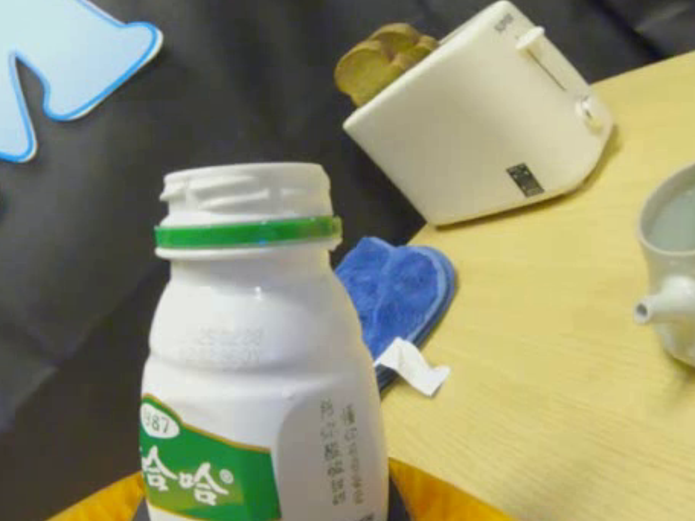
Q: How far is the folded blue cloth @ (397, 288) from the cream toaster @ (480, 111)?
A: 174 millimeters.
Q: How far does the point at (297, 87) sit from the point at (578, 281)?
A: 393 millimeters.
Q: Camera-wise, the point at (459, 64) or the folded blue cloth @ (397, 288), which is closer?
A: The point at (459, 64).
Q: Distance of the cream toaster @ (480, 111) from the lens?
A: 361 millimeters.
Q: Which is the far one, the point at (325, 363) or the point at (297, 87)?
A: The point at (297, 87).
